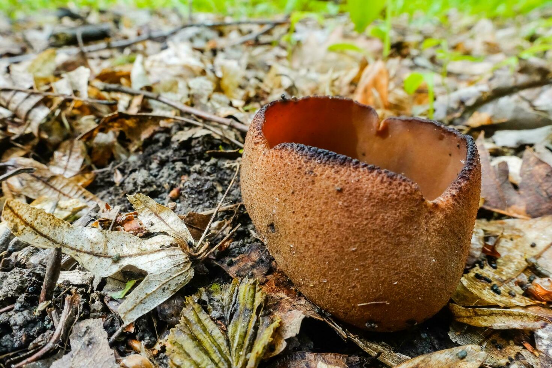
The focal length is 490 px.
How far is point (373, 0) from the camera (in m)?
0.35
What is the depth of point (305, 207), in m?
0.16
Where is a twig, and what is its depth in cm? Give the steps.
Pixel: (145, 37)
Opposite edges: (2, 59), (286, 19)
Apparent size = sqrt((286 - 2)^2 + (59 - 19)^2) = 287 px
Physical size: about 22.0 cm
Depth = focal length * physical size / apparent size = 490 * 22.0 / 287 = 37.6 cm
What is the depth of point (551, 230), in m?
0.21
